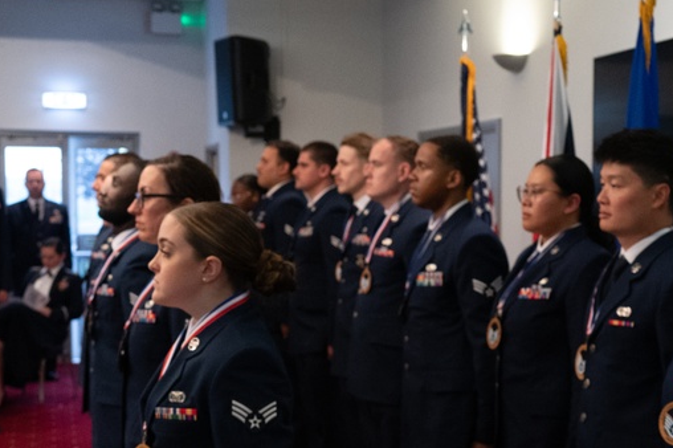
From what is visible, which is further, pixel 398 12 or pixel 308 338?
pixel 398 12

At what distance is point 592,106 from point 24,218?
18.8 feet

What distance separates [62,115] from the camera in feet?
34.7

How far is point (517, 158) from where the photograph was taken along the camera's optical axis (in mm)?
6135

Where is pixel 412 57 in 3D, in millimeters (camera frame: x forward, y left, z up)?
(8225, -615, 1330)

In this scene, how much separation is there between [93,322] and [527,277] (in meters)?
1.43

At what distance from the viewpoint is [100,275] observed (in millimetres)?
3522

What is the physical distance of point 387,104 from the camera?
891cm

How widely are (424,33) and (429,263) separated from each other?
446cm

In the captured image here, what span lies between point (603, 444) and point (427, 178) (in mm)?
1483

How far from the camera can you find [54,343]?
778 centimetres

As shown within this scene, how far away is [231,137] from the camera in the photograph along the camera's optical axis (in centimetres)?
907

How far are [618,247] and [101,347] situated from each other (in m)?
1.76

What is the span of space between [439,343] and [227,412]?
1736 millimetres

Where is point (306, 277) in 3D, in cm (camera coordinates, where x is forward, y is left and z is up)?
(523, 15, -27)

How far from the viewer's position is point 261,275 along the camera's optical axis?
2.43m

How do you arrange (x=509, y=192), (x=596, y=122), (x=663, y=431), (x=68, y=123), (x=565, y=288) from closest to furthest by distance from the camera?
1. (x=663, y=431)
2. (x=565, y=288)
3. (x=596, y=122)
4. (x=509, y=192)
5. (x=68, y=123)

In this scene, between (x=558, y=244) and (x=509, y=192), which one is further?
(x=509, y=192)

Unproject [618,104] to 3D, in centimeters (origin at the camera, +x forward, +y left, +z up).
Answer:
(475, -133, 57)

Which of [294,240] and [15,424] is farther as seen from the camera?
[15,424]

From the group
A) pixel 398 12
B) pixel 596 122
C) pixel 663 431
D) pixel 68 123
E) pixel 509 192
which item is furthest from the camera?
pixel 68 123

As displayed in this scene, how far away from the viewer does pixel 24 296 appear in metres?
7.83

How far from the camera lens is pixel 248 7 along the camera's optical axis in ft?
29.2
